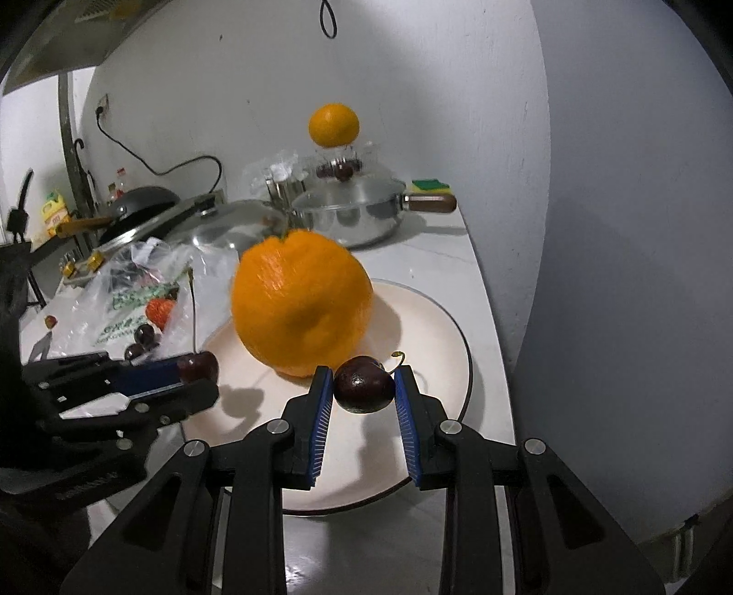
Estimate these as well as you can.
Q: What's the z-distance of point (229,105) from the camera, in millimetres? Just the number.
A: 552
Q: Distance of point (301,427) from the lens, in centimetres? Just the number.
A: 7.9
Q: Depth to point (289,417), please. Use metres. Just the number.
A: 0.084
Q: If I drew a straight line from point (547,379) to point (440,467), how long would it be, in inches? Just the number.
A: 17.8
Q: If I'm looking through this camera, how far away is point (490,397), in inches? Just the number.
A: 6.2
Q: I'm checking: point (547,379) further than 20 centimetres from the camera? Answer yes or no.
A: yes
